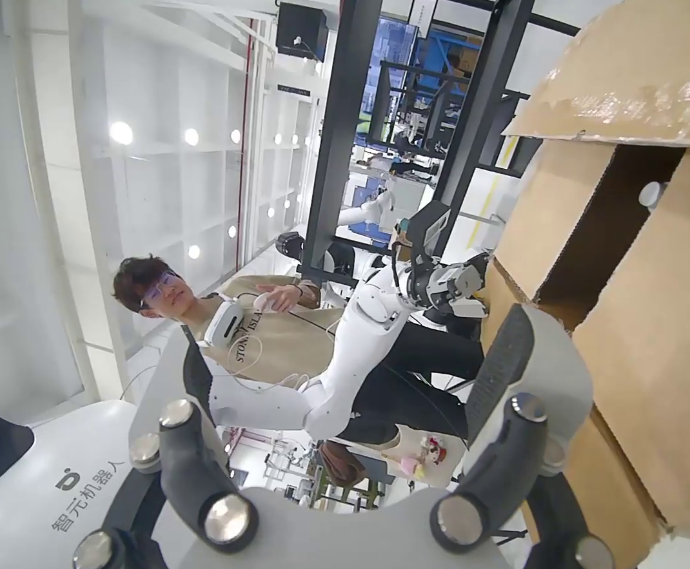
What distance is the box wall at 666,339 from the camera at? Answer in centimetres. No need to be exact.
Approximately 12 centimetres
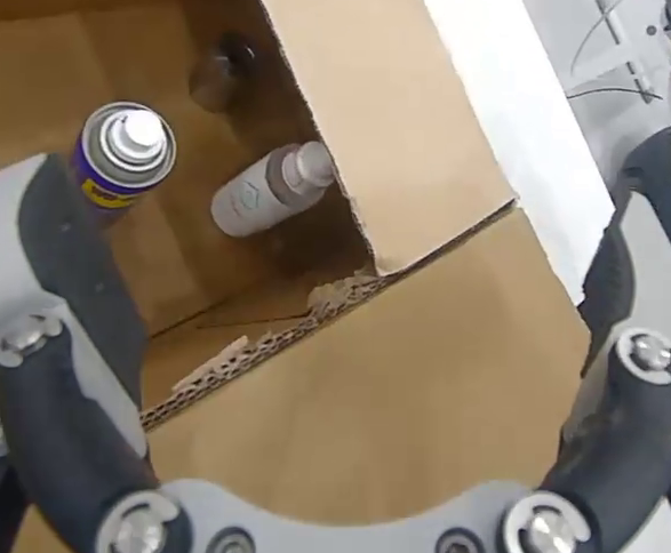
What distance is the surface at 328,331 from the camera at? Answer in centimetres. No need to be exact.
Approximately 23 centimetres
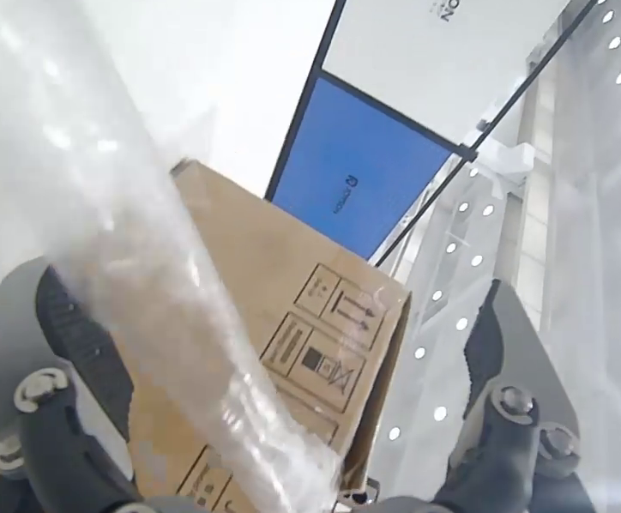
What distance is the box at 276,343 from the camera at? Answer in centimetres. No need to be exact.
Approximately 20 centimetres
